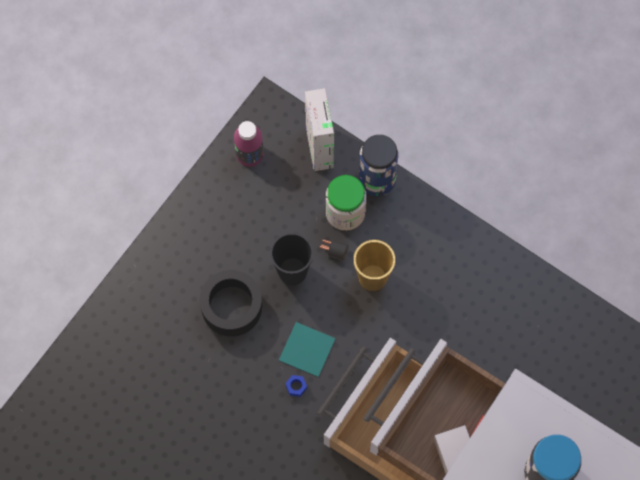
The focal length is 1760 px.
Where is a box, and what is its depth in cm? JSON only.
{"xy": [319, 129], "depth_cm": 303.9}
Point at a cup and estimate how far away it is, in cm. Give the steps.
Pixel: (291, 257)
Edge pixels: (291, 233), (291, 284)
Span in pixels = 284 − 233 = 51 px
Actual span ≈ 9.3 cm
Depth = focal length × actual span / span in pixels = 1760 × 9.3 / 51 = 320.9 cm
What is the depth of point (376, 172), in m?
3.058
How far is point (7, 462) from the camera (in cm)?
301.7
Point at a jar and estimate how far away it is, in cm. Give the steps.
Pixel: (553, 459)
Edge pixels: (529, 457), (580, 457)
Span in pixels = 580 − 529 = 51 px
Actual span ≈ 7.6 cm
Depth = focal length × actual span / span in pixels = 1760 × 7.6 / 51 = 262.3 cm
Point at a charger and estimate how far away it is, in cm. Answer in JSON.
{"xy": [336, 249], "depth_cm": 310.6}
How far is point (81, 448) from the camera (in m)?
3.024
